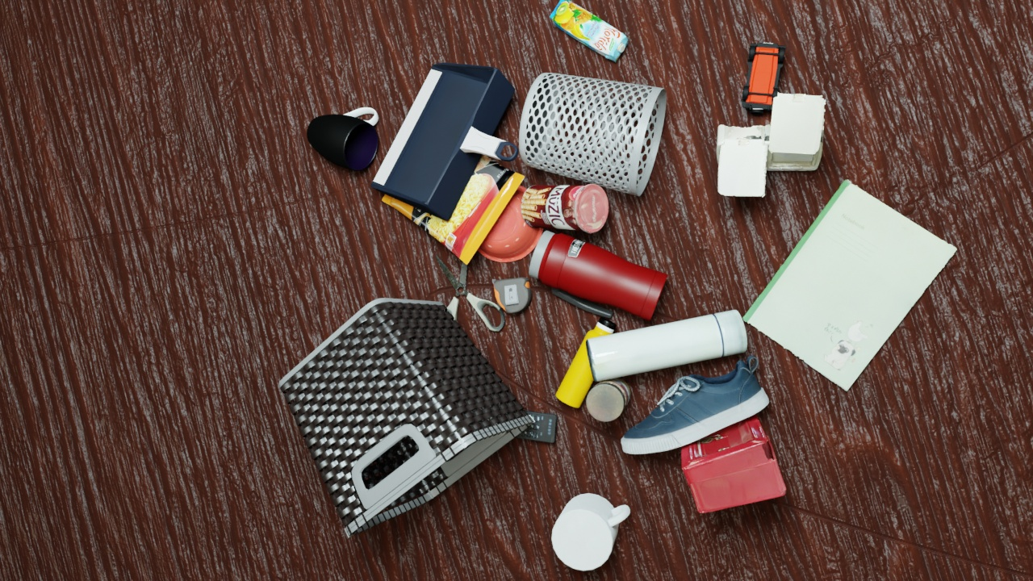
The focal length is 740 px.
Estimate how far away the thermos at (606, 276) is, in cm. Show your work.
Edges: (533, 250), (659, 298)
Real span across the view ~ 20.7 cm
Span in the image = sqrt((659 - 533)**2 + (298 - 250)**2) = 135 px
Distance = focal length * real span / span in the image = 740 * 20.7 / 135 = 113.5 cm
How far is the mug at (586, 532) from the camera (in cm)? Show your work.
Edges: (602, 496), (569, 567)
Real span across the view ~ 12.0 cm
Span in the image = sqrt((602 - 569)**2 + (567 - 496)**2) = 78 px
Distance = focal length * real span / span in the image = 740 * 12.0 / 78 = 113.8 cm
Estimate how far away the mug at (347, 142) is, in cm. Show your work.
Edges: (307, 138), (378, 138)
Real span across the view ~ 11.9 cm
Span in the image = 378 - 307 = 71 px
Distance = focal length * real span / span in the image = 740 * 11.9 / 71 = 124.0 cm
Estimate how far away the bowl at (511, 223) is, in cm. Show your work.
Edges: (525, 187), (481, 255)
Real span across the view ~ 12.9 cm
Span in the image = sqrt((525 - 481)**2 + (255 - 187)**2) = 81 px
Distance = focal length * real span / span in the image = 740 * 12.9 / 81 = 117.9 cm
